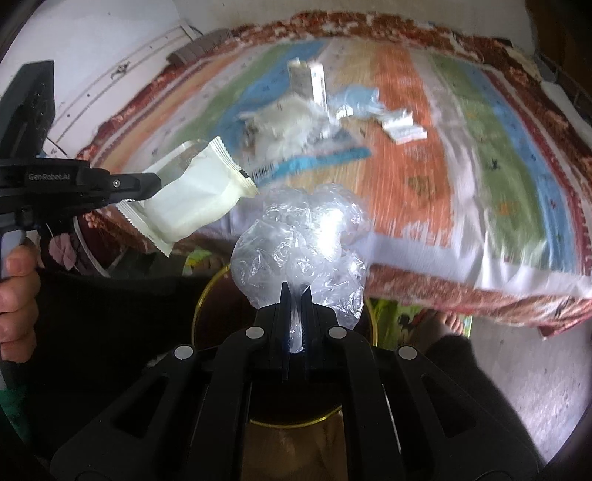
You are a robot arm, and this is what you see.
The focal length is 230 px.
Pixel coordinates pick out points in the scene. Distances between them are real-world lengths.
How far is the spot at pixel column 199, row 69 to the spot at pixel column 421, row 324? 123.2 centimetres
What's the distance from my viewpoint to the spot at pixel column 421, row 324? 43.1 centimetres
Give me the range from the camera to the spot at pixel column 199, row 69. 76.3 centimetres
